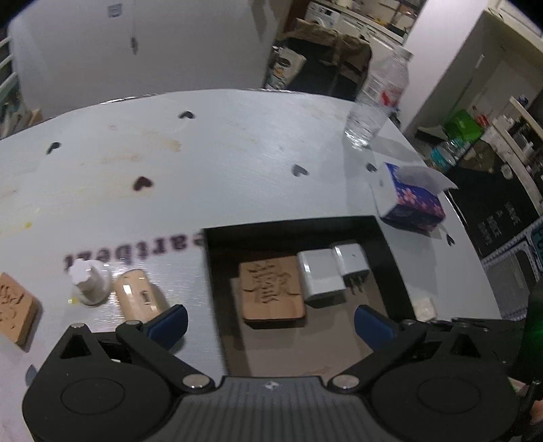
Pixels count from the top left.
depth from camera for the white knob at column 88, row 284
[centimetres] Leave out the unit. 20.6
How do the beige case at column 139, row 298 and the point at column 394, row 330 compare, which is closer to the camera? point at column 394, row 330
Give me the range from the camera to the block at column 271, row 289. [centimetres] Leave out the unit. 26.0
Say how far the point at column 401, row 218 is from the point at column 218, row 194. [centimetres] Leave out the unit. 28.4
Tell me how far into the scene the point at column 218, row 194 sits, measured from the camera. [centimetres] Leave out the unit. 32.7
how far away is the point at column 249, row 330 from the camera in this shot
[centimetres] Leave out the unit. 25.4
